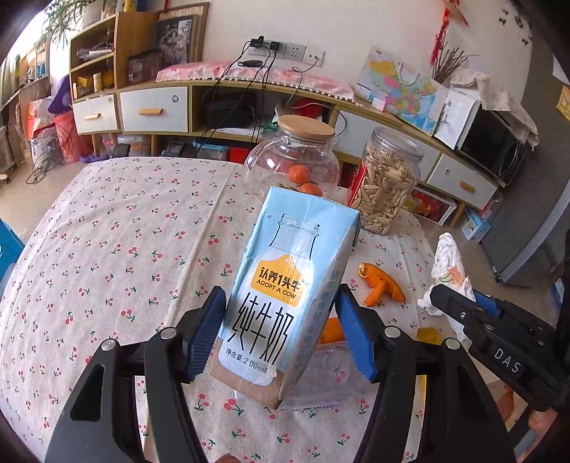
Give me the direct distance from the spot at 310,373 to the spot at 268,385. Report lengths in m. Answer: 0.119 metres
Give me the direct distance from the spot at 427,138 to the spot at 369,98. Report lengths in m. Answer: 0.305 metres
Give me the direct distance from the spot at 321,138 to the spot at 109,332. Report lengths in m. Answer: 0.349 metres
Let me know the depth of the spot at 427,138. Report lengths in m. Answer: Looks like 0.711 metres.
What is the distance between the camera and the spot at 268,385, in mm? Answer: The spot at 268,385 sits about 91 millimetres away.
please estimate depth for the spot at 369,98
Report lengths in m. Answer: 0.770 metres, roughly.
